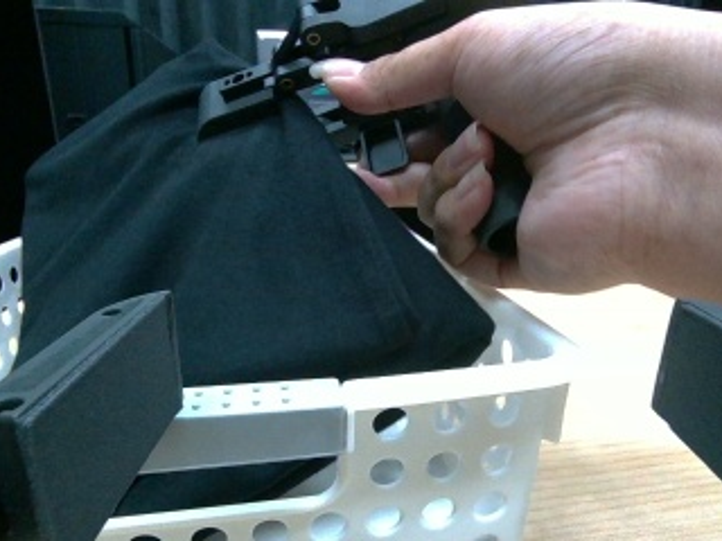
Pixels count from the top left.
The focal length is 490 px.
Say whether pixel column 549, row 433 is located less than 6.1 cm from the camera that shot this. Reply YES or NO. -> NO
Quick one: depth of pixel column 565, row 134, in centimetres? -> Approx. 12.7 cm
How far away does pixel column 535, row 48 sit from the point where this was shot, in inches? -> Approx. 4.8 in
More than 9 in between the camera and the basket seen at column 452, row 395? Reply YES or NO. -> NO
